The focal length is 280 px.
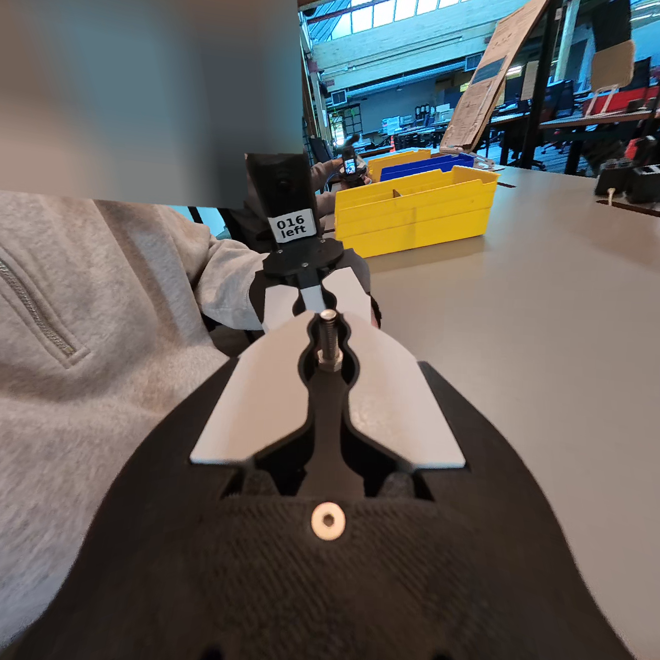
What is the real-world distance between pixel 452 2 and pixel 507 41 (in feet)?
21.380

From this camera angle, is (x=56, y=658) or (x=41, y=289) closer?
(x=56, y=658)

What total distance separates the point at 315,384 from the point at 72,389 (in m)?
0.194

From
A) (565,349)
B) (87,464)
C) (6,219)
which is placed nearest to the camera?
(87,464)

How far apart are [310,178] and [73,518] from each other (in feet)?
0.861

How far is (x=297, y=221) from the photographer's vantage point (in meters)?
0.244

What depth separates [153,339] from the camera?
29.9 cm

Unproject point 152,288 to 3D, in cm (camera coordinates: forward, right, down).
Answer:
(32.6, -20.9, -4.8)

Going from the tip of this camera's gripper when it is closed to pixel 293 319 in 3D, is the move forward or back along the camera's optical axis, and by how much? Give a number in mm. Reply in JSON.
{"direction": "back", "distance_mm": 27}

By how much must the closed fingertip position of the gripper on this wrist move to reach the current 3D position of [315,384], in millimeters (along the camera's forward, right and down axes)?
(141, -14, 63)

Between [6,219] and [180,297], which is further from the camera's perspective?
[180,297]

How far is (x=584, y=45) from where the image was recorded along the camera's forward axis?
15.737ft

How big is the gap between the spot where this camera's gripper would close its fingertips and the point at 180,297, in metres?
0.274

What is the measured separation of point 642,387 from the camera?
21.4 centimetres

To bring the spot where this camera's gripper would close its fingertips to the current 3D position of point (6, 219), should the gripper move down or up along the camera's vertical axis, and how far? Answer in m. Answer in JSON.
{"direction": "up", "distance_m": 0.070}

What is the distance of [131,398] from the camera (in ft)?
0.795

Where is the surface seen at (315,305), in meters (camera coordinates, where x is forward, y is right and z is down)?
(0.248, -0.013, -0.022)

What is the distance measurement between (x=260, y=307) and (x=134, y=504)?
154 millimetres

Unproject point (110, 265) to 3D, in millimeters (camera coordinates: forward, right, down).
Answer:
(257, -204, -59)

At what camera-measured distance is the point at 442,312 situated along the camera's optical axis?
0.348m

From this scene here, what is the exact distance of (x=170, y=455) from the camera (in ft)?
0.213

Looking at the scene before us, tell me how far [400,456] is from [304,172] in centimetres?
21.0

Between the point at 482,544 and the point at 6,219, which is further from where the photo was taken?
the point at 6,219

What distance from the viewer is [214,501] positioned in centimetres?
5.6

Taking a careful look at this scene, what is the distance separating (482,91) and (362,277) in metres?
1.299

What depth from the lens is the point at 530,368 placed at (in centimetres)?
25.0

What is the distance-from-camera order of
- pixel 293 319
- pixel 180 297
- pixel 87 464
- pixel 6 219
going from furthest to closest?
pixel 180 297 > pixel 6 219 > pixel 87 464 > pixel 293 319
